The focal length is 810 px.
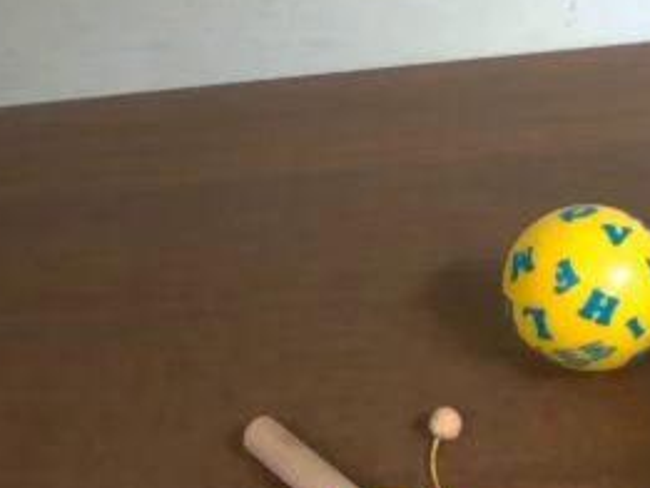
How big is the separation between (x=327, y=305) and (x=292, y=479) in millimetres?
113

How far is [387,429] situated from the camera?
1.094 feet

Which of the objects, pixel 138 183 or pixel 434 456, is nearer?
pixel 434 456

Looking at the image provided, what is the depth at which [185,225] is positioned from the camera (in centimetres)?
47.6

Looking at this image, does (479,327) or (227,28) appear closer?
(479,327)

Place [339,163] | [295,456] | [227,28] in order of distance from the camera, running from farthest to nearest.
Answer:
[227,28], [339,163], [295,456]

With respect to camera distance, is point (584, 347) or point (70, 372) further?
point (70, 372)

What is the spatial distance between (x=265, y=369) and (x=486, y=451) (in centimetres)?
10.6

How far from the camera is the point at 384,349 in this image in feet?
1.215

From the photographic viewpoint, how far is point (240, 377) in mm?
369

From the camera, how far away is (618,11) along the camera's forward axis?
604 mm

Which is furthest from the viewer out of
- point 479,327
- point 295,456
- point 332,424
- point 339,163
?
point 339,163

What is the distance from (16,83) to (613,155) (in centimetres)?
46.2

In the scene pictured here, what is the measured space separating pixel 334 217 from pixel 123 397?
0.524ft

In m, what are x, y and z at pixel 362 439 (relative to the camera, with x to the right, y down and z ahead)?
(0.015, 0.077, 0.330)

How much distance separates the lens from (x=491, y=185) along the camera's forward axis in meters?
0.472

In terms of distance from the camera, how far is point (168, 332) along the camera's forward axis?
399 millimetres

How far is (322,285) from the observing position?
416mm

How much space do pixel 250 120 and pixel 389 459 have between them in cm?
32.5

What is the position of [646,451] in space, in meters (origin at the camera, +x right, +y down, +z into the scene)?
(0.120, 0.077, 0.307)

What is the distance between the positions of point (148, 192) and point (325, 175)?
113 millimetres

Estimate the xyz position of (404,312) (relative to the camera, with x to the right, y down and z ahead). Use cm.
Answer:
(3.8, 3.2, 39.0)

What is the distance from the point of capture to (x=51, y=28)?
62.2 centimetres
